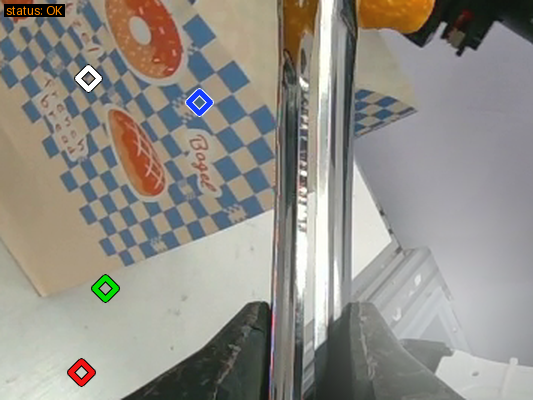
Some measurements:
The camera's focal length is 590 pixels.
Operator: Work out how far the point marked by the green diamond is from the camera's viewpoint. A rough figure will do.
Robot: roughly 50 cm
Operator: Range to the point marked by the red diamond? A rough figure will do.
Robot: roughly 46 cm
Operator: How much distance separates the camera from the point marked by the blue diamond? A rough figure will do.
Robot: roughly 29 cm
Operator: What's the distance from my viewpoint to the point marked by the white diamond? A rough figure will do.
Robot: roughly 33 cm
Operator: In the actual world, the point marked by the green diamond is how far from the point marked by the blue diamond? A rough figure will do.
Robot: roughly 26 cm
